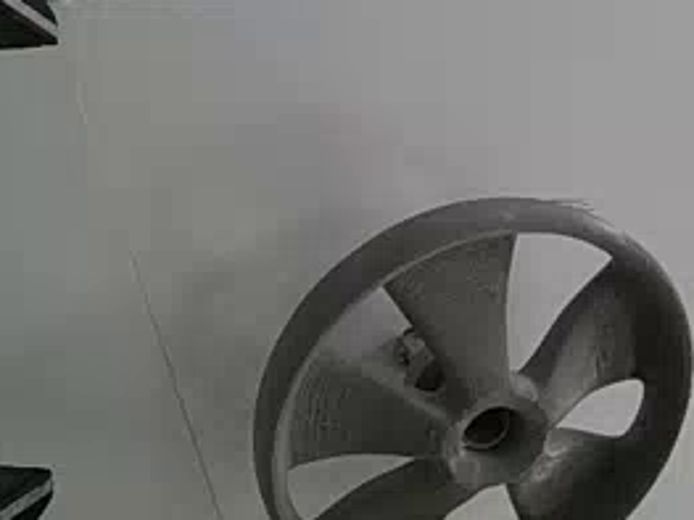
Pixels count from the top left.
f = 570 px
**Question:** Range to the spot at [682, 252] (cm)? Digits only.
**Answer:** 50.1

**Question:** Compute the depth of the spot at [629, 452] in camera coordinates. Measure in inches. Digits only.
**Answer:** 15.7

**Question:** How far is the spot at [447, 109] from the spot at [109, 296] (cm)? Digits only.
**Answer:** 28.6

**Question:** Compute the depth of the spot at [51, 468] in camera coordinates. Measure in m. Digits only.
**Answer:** 0.428

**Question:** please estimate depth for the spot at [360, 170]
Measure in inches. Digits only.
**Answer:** 16.8

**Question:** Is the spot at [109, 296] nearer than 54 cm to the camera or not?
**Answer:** yes

